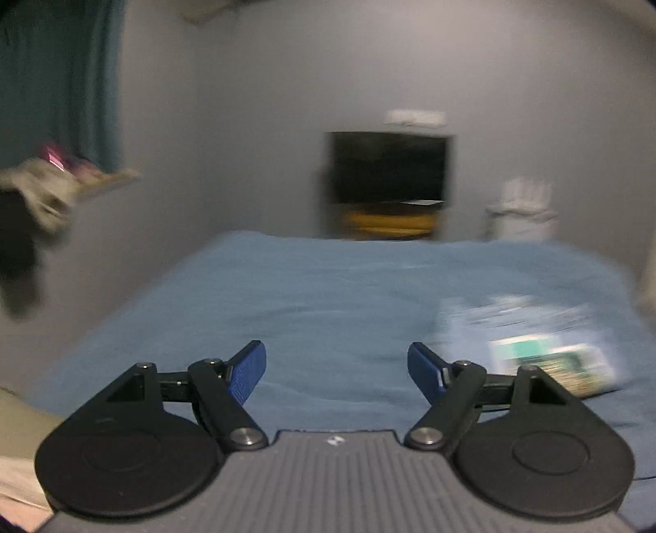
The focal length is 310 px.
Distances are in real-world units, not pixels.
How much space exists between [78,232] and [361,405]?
171.2 cm

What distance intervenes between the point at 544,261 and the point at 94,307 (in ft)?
7.410

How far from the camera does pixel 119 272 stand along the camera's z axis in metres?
1.601

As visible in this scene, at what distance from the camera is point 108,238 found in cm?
149.2

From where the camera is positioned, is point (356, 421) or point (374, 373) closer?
point (356, 421)

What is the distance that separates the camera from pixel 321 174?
2055mm

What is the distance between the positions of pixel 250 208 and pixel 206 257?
4.095 ft

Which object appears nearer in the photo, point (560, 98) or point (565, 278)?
point (565, 278)

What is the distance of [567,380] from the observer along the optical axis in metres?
0.486

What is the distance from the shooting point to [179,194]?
204.0cm

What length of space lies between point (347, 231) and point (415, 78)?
3.833 ft

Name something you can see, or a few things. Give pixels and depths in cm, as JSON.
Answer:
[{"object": "windowsill", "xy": [109, 180], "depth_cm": 143.9}]

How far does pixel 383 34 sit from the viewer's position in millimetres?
1577

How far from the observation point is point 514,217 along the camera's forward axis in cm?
170.0

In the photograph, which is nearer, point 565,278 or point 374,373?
point 374,373

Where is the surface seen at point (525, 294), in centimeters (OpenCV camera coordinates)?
(61.2, 5.6, 83.4)

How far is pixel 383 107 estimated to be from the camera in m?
1.791

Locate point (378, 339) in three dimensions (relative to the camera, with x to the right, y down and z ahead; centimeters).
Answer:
(11.0, 14.8, 70.4)
